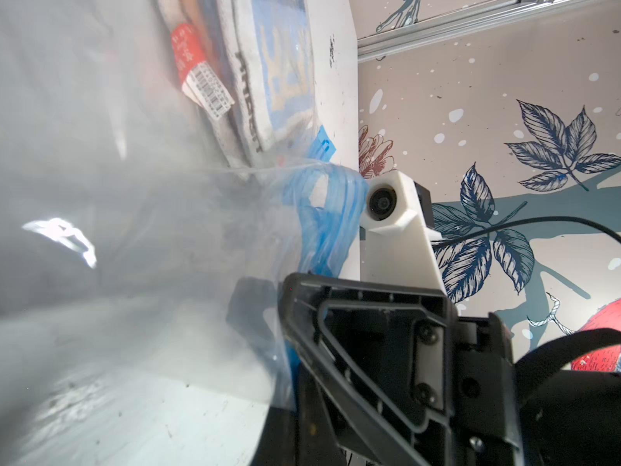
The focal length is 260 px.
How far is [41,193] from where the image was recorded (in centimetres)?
6.8

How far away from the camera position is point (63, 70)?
0.071 metres

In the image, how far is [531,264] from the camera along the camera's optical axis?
59.6 centimetres

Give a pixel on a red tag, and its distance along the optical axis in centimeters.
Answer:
(189,53), 10.6 centimeters

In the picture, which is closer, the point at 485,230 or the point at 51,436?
the point at 51,436

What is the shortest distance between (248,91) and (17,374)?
128 millimetres

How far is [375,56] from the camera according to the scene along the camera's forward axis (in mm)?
749

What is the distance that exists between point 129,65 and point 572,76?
844mm

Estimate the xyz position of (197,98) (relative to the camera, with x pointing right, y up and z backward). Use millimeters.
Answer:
(-50, 55, -110)

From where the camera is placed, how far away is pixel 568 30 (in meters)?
0.607

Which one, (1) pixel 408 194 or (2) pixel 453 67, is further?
(2) pixel 453 67

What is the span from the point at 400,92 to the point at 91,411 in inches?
32.35

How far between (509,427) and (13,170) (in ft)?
0.574

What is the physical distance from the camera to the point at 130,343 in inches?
3.77

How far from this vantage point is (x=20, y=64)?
0.062 m

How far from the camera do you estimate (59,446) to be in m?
0.075

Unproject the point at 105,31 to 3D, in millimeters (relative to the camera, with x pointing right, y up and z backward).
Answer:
(-69, 64, -82)

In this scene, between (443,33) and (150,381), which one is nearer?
(150,381)
